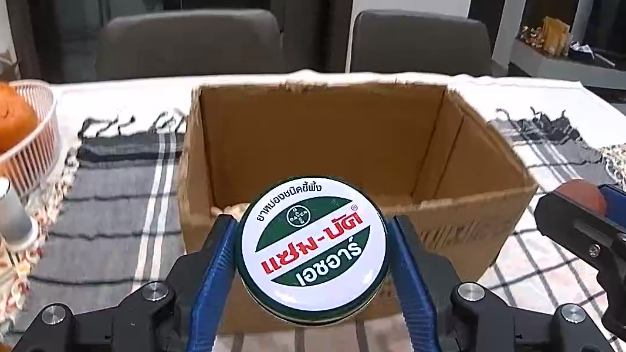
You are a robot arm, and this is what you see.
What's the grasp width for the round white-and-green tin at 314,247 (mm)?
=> approximately 45mm
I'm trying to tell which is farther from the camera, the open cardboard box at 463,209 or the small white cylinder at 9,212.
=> the small white cylinder
